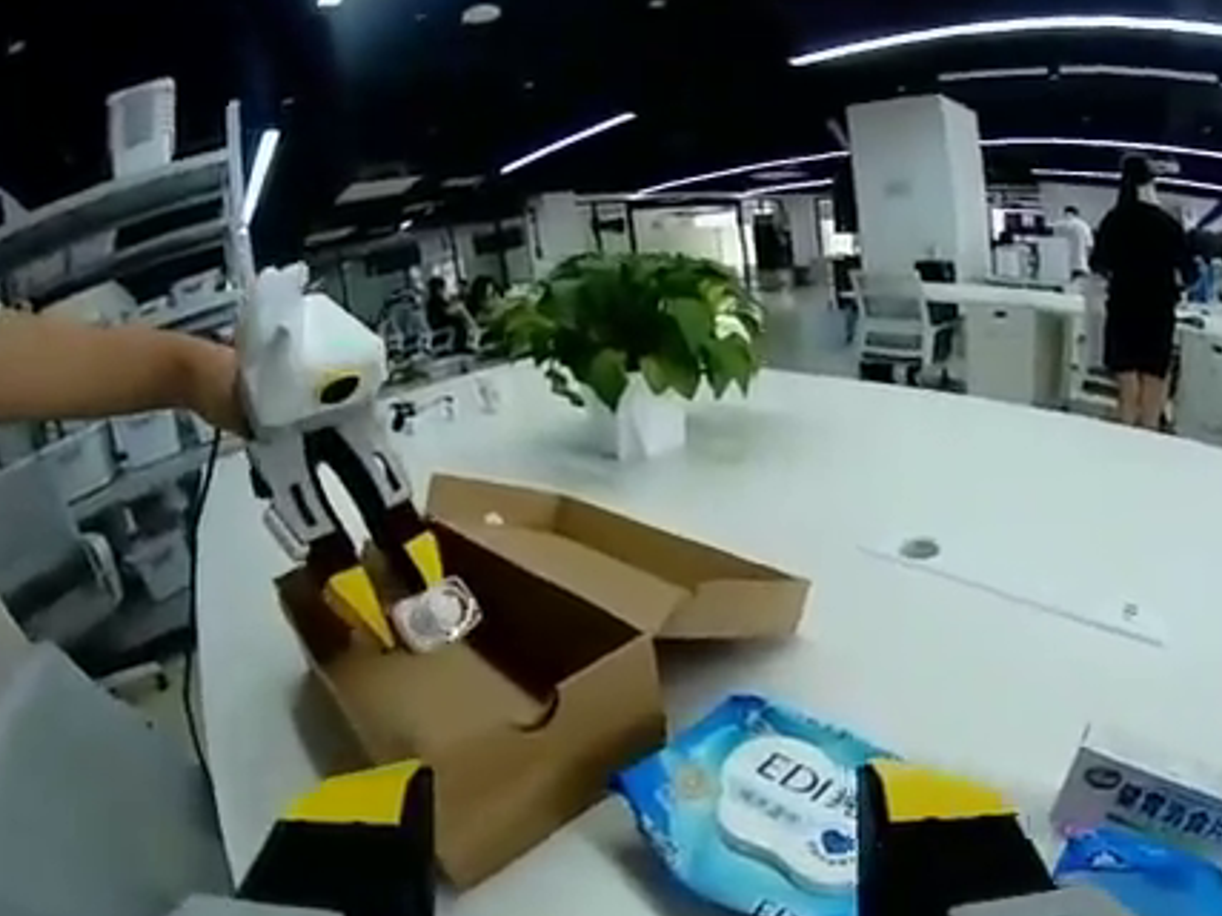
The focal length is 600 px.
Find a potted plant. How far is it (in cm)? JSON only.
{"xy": [625, 333], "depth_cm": 74.7}
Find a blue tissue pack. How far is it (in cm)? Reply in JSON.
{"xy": [745, 802], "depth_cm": 25.2}
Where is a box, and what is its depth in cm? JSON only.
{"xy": [573, 711], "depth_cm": 28.3}
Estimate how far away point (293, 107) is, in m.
2.827
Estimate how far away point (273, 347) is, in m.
0.244
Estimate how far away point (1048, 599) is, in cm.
41.0
